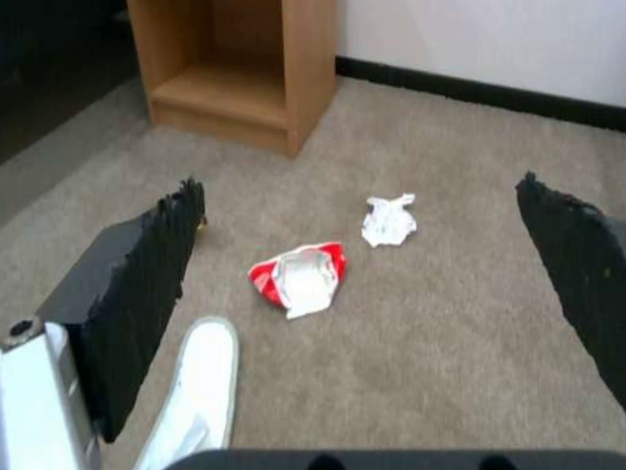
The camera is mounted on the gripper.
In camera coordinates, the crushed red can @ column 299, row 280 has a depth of 60.7 centimetres.
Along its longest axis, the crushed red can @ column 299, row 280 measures 13.5 centimetres.
